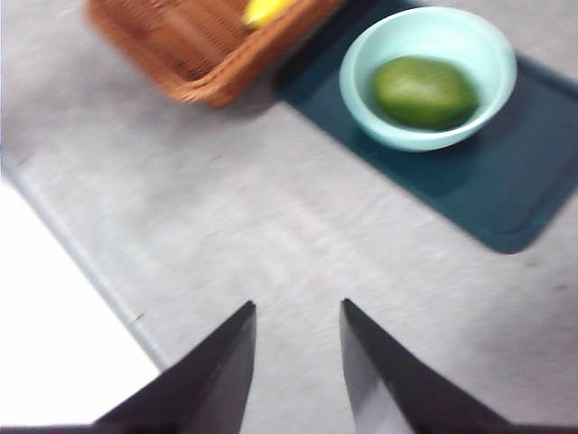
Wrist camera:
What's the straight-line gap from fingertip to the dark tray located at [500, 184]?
around 0.26m
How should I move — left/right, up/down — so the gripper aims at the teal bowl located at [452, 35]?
0.13m right, 0.09m up
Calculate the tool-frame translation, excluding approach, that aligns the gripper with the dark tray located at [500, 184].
0.16m right, 0.02m down
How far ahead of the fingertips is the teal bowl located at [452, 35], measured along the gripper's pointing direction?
around 0.26m
